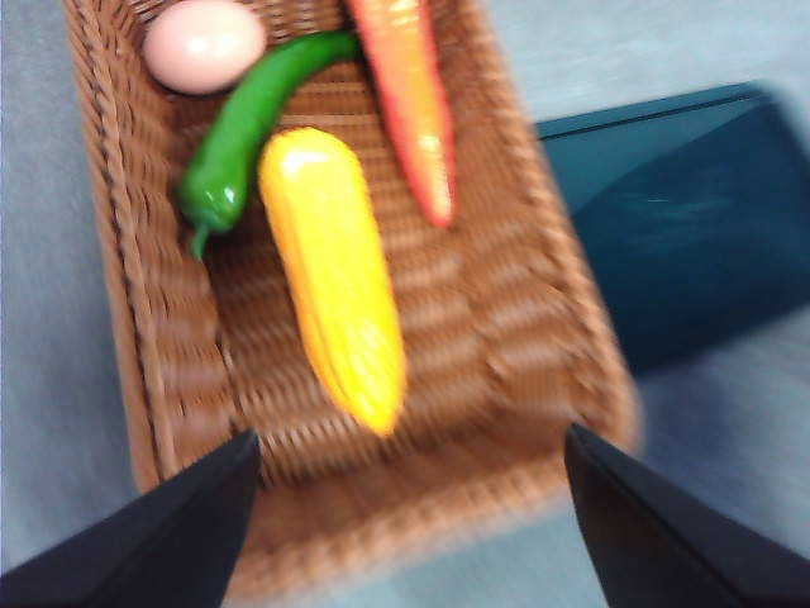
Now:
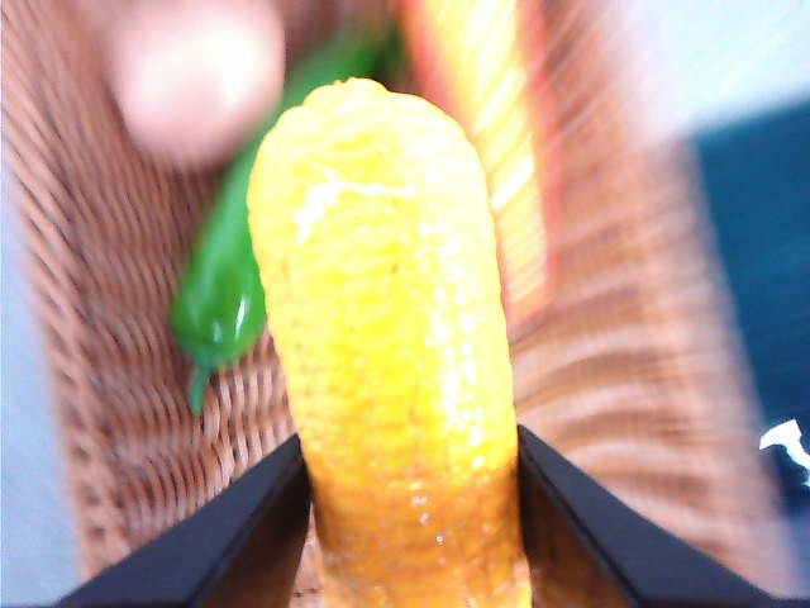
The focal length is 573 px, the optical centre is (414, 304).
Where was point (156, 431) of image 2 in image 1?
[169, 267]
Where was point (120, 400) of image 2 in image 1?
[148, 232]
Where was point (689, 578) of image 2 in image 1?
on the gripper
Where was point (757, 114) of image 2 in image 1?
[605, 109]
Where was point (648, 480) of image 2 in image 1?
[532, 326]
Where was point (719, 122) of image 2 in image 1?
[579, 112]
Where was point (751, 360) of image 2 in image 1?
[605, 275]
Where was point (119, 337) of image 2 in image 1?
[148, 190]
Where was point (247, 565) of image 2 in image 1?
on the gripper
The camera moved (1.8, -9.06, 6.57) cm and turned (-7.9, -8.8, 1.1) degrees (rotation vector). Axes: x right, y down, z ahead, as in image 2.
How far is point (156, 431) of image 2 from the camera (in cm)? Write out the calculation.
Same point in image 1: (169, 267)
Lens distortion: small
Without the rotation = (169, 267) rotated by (7.9, 8.8, -1.1) degrees = (263, 194)
Disparity in y = 194 - 431 = -237 px
Pixels from centre = 194 - 304 = -110 px
Depth = (focal length * move down - pixels from centre * move ahead) / disparity = (573 * (-9.06) - (-110) * 6.57) / (-237) = (-5191.38 - (-722.7)) / (-237) = -4468.68 / (-237) = 18.9 cm
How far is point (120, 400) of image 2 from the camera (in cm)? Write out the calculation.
Same point in image 1: (148, 232)
Lens distortion: small
Without the rotation = (148, 232) rotated by (7.9, 8.8, -1.1) degrees = (241, 160)
Disparity in y = 160 - 400 = -240 px
Pixels from centre = 160 - 304 = -144 px
Depth = (focal length * move down - pixels from centre * move ahead) / disparity = (573 * (-9.06) - (-144) * 6.57) / (-240) = (-5191.38 - (-946.08)) / (-240) = -4245.3 / (-240) = 17.7 cm
